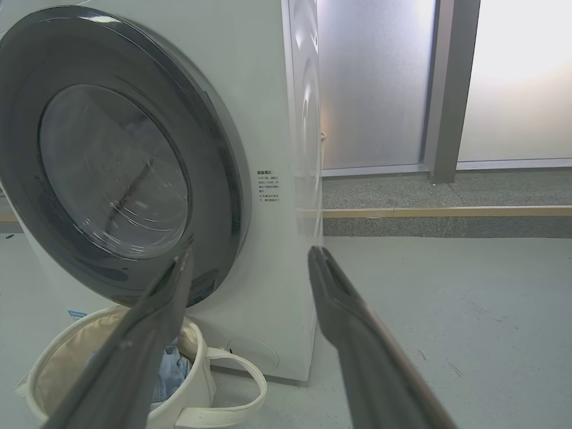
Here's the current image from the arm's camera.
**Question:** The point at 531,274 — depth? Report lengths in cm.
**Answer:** The point at 531,274 has a depth from the camera of 82.5 centimetres.

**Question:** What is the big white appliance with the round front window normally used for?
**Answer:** It is normally used for washing or drying clothes.

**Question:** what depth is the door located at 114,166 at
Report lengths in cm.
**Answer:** From where the picture was taken, the door located at 114,166 is about 46.3 centimetres away.

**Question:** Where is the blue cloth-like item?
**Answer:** In the cream-coloured basket.

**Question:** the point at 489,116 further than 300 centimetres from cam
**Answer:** No.

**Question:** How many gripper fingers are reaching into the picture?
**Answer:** There are two gripper fingers.

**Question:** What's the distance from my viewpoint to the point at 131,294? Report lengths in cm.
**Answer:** The camera sees the point at 131,294 at a depth of 48.7 centimetres.

